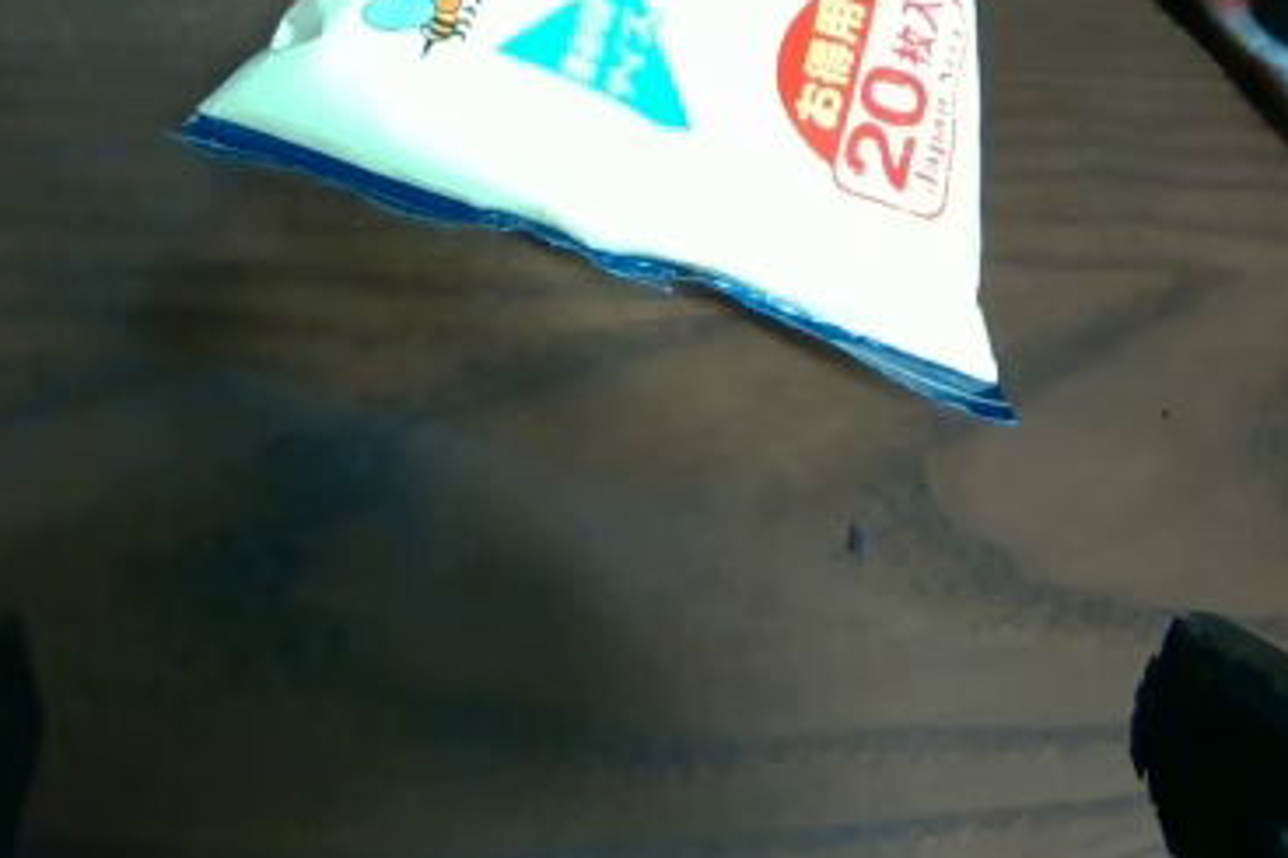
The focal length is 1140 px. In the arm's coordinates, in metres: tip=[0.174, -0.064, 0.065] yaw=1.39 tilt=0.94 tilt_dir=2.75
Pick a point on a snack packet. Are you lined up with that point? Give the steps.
Snack packet: pixel (624, 50)
Spot straight below the gripper: (425, 740)
Offset right in the picture ≈ 0.019 m
Offset up in the picture ≈ 0.101 m
Picture right, in the arm's axes = (cos(yaw), sin(yaw)) = (cos(1.39), sin(1.39)) = (0.180, 0.984)
Picture up, in the arm's axes = (-sin(yaw), cos(yaw)) = (-0.984, 0.180)
Move = offset right · picture right + offset up · picture up = 0.019 · (0.180, 0.984) + 0.101 · (-0.984, 0.180) = (-0.096, 0.037) m
Goal = tip + move = (0.174, -0.064) + (-0.096, 0.037) = (0.078, -0.027) m
Length of the move = √((-0.096)² + 0.037²) = 0.103 m
Lined up (within 0.02 m)? 0.103 ≥ 0.02, so no
